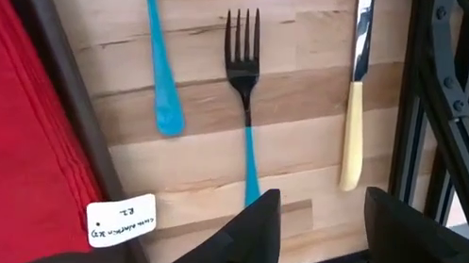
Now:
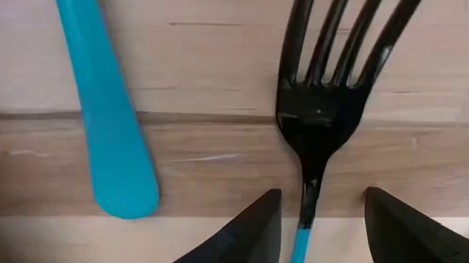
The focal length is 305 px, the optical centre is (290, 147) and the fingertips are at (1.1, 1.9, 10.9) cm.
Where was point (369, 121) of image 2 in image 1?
[262, 74]
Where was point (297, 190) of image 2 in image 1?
[241, 112]
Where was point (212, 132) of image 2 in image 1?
[203, 88]
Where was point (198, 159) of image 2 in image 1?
[199, 102]
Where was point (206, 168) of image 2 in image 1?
[202, 106]
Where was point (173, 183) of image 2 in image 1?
[189, 116]
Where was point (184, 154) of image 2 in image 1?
[193, 100]
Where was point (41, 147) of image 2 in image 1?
[134, 105]
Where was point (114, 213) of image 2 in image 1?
[164, 133]
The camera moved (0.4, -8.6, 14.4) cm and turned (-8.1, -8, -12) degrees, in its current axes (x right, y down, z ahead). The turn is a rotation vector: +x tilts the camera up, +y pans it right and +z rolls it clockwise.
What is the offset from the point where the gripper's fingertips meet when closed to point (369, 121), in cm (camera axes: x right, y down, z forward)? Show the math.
Match in image 1: (262, 74)
Lens distortion: small
Without the rotation = (262, 74) rotated by (8.1, 8, 12) degrees = (325, 27)
Parallax in y = 27 − 121 = -94 px
Pixels from centre = 27 − 147 = -120 px
Depth = (focal length × move down − pixels from centre × move ahead) / parallax = (305 × (-8.6) − (-120) × 14.4) / (-94) = (-2623 − (-1728)) / (-94) = -895 / (-94) = 9.5 cm
Right of the camera = (x − centre x) × depth / focal length = (369 − 290) × 9.5 / 305 = 2.5 cm
Down from the camera = (y − centre y) × depth / focal length = (121 − 147) × 9.5 / 305 = -0.8 cm
Offset = (right, down, depth) − fingertips = (2.5, -0.8, 9.5) − (1.1, 1.9, 10.9) = (1.4, -2.7, -1.4) cm
Between the fingers? no
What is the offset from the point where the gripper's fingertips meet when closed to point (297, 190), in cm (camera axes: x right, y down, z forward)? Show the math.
Match in image 1: (241, 112)
Lens distortion: small
Without the rotation = (241, 112) rotated by (8.1, 8, 12) degrees = (296, 63)
Parallax in y = 63 − 190 = -127 px
Pixels from centre = 63 − 147 = -84 px
Depth = (focal length × move down − pixels from centre × move ahead) / parallax = (305 × (-8.6) − (-84) × 14.4) / (-127) = (-2623 − (-1209.6)) / (-127) = -1413.4 / (-127) = 11.1 cm
Right of the camera = (x − centre x) × depth / focal length = (297 − 290) × 11.1 / 305 = 0.3 cm
Down from the camera = (y − centre y) × depth / focal length = (190 − 147) × 11.1 / 305 = 1.6 cm
Offset = (right, down, depth) − fingertips = (0.3, 1.6, 11.1) − (1.1, 1.9, 10.9) = (-0.8, -0.3, 0.2) cm
Between the fingers? yes
